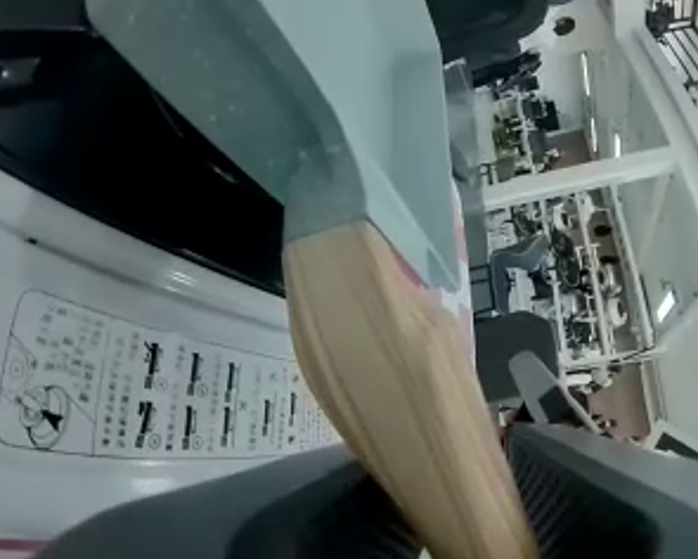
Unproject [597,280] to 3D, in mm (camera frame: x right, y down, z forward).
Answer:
(2460, 35, 2991)

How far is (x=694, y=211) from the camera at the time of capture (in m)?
2.448

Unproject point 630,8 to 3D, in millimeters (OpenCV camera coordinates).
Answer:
(3410, -3701, 2958)

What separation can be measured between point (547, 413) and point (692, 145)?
171.90 inches

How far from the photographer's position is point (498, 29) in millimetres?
520

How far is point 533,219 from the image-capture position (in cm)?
372.6

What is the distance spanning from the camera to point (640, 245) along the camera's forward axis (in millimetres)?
4517

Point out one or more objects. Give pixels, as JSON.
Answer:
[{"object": "handle", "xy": [422, 439]}]

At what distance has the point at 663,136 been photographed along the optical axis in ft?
9.264

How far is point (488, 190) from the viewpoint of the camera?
3901 millimetres

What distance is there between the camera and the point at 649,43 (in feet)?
9.884

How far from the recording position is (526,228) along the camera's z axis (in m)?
3.731

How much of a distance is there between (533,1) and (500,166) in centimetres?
389.7
